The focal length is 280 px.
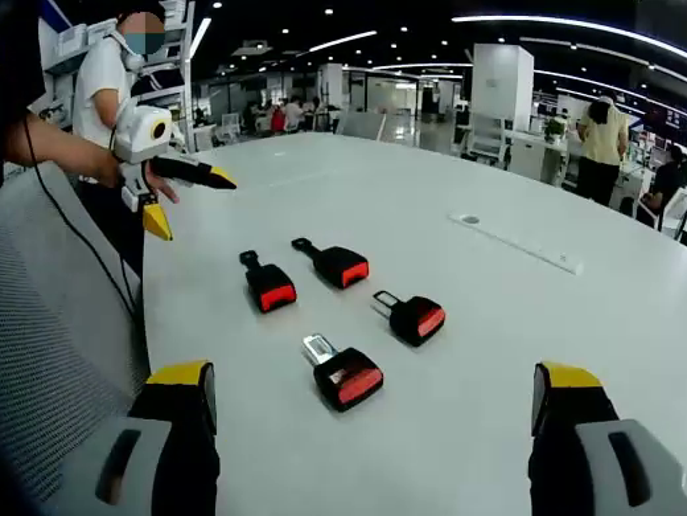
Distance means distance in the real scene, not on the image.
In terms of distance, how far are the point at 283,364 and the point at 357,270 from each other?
0.163 m

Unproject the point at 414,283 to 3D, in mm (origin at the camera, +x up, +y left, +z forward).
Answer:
(-37, -99, 385)

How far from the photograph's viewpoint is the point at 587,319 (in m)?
0.280

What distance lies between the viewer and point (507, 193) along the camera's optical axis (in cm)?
76.0

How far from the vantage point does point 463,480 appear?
15.2 cm

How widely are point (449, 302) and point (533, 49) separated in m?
6.523

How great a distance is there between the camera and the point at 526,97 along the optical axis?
352.4 centimetres

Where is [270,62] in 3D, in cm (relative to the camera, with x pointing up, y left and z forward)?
(502.5, 201.5, 584.4)

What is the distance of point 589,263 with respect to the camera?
0.400m

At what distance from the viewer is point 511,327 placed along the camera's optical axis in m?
0.294

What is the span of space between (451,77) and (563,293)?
7139 millimetres

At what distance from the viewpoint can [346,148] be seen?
131.8 cm

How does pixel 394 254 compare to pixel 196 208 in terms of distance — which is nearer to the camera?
pixel 394 254

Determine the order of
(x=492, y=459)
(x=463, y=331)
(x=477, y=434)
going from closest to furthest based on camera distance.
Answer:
(x=492, y=459) → (x=477, y=434) → (x=463, y=331)

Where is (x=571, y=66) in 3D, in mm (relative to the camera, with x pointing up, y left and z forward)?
(4196, -4907, 3467)

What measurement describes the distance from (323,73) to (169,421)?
301.25 inches

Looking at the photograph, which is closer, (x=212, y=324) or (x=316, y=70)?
(x=212, y=324)

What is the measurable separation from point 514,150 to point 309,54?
5.850 meters

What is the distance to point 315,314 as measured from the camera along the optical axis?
1.115 feet

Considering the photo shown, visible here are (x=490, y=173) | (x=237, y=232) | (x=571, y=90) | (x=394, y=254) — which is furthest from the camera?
(x=571, y=90)

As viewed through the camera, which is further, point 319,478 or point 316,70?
point 316,70

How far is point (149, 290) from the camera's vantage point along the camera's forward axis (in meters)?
0.382

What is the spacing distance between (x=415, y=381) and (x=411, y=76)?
7.488 meters
